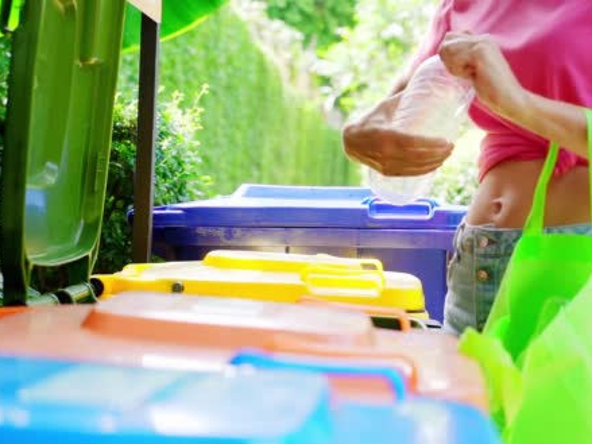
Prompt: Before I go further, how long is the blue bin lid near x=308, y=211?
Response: Approx. 0.76 m.

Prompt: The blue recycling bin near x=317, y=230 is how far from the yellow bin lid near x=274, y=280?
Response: Approx. 0.90 m.

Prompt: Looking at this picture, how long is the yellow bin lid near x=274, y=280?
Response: Approx. 0.59 m.

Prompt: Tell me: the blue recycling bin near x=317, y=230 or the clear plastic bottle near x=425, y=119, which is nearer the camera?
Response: The clear plastic bottle.

